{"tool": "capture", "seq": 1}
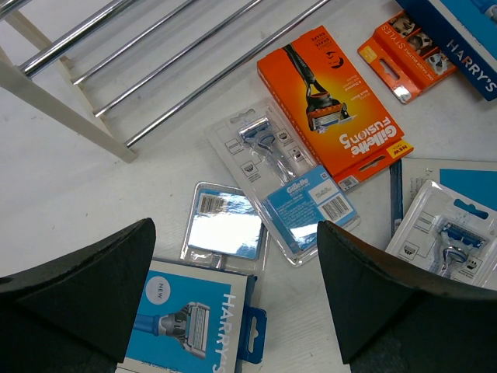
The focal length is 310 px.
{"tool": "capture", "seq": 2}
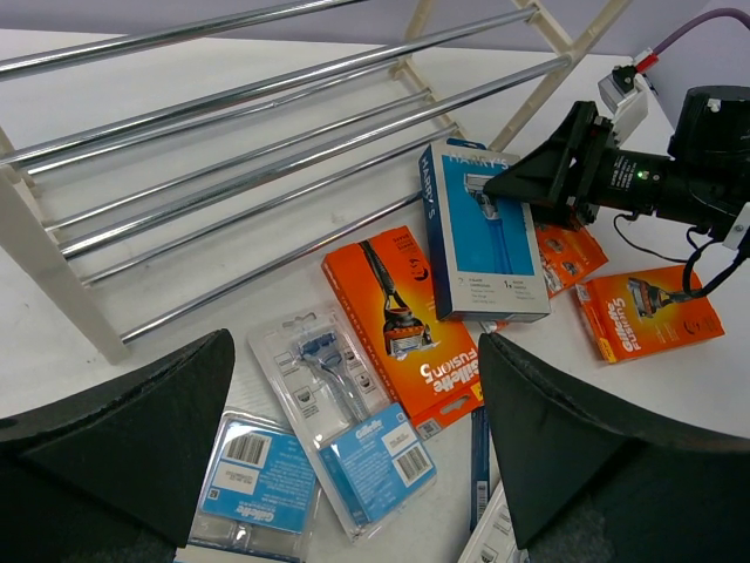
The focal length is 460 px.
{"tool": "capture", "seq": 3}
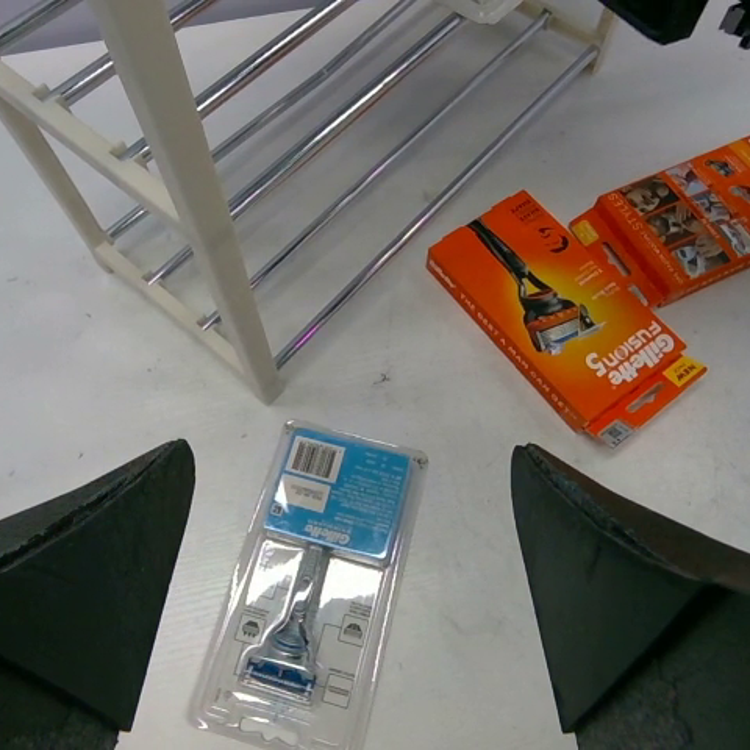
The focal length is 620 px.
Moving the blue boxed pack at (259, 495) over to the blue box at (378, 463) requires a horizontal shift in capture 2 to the right.
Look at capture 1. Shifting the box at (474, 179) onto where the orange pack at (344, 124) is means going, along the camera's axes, 132 mm to the left, 65 mm up and 33 mm forward.
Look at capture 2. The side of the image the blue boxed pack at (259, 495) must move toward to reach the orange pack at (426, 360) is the right.
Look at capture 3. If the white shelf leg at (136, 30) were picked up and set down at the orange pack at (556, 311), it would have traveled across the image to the right.
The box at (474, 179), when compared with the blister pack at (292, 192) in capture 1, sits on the right.
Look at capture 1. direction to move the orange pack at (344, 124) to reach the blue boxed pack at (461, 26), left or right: right
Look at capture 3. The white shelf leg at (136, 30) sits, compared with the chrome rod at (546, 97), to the left in the photo.
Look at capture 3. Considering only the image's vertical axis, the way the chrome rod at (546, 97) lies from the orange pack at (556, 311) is up.
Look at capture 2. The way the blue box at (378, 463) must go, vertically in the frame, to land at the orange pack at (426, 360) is up.
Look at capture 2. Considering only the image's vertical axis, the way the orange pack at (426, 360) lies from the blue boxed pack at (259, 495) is up.
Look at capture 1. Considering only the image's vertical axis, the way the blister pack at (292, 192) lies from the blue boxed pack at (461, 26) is down.
